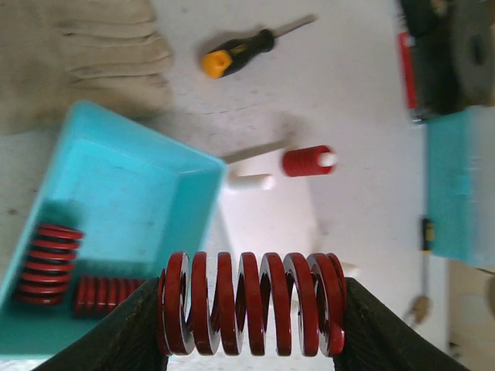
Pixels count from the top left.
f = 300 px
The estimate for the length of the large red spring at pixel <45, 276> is 5 cm.
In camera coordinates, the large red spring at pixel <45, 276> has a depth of 20 cm.
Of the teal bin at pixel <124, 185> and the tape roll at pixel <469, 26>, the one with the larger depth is the tape roll.
